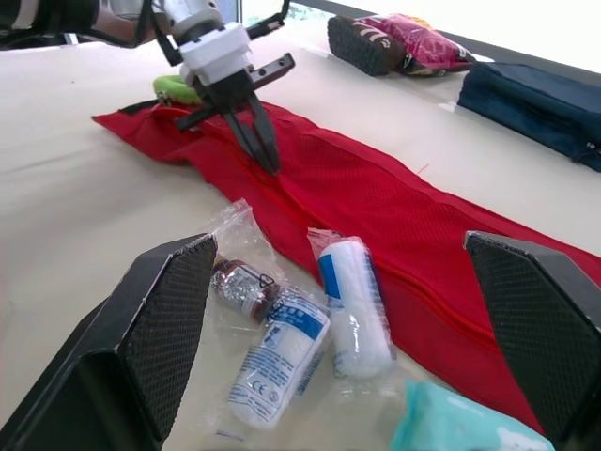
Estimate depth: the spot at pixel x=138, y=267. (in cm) 7
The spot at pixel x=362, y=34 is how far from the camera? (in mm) 600
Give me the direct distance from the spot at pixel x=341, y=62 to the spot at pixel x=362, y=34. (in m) 0.07
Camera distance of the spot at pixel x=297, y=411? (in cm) 19
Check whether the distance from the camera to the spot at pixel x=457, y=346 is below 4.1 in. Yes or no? no
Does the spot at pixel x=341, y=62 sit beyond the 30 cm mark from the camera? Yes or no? yes
